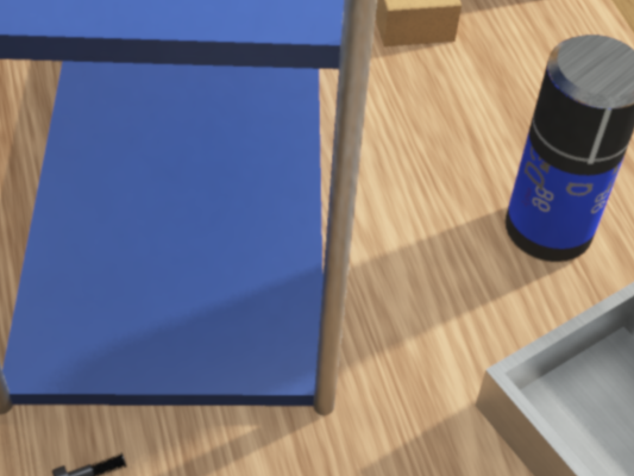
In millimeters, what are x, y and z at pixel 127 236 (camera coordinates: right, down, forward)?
(-106, -1, 626)

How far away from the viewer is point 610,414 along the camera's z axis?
22.65 inches

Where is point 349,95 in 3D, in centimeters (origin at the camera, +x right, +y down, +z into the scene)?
(1.1, -5.1, 39.4)

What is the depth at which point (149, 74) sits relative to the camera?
2.324 feet

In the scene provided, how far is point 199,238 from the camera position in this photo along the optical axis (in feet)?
2.058

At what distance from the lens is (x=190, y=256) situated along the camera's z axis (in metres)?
0.619

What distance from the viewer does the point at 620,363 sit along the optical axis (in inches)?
23.44

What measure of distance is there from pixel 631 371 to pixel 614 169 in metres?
0.110

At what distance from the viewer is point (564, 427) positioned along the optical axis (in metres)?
0.569

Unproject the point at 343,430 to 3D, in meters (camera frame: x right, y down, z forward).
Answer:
(0.013, 0.098, 0.567)

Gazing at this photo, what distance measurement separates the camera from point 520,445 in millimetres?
554

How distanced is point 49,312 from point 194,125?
0.510 ft

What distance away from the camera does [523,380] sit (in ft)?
1.888

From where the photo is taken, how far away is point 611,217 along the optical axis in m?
0.665
